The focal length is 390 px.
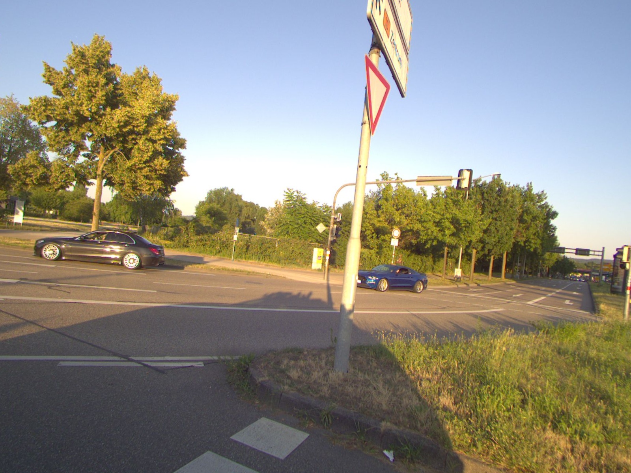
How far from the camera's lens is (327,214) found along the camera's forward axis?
3315cm

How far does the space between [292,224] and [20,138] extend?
19981 millimetres

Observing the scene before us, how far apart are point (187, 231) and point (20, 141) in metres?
13.4

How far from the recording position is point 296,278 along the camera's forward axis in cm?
2128

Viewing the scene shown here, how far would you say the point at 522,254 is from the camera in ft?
244

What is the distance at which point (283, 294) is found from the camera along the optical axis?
520 inches

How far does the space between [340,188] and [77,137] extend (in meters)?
13.5

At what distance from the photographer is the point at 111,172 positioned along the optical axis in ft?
63.9

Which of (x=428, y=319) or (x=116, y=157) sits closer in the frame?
(x=428, y=319)

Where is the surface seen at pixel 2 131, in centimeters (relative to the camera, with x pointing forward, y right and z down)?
(2723, -2224, -718)

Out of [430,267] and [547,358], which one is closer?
[547,358]

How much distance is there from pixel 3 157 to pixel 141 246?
20386 mm

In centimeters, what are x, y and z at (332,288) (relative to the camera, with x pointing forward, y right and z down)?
(1785, 77, 232)

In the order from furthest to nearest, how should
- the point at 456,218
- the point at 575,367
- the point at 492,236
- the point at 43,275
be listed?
the point at 492,236 > the point at 456,218 > the point at 43,275 > the point at 575,367

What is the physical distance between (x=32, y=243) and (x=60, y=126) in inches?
247

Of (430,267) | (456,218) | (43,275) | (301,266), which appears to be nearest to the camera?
(43,275)

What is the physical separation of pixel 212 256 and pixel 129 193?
25.9 ft

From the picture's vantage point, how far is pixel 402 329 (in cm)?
890

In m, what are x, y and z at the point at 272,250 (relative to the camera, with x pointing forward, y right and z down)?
(30.01, -3.34, 1.04)

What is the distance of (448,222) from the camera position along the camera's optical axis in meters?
32.9

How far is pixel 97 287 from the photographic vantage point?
31.5 feet

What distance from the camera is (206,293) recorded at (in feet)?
36.7

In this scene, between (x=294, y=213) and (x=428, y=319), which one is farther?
(x=294, y=213)
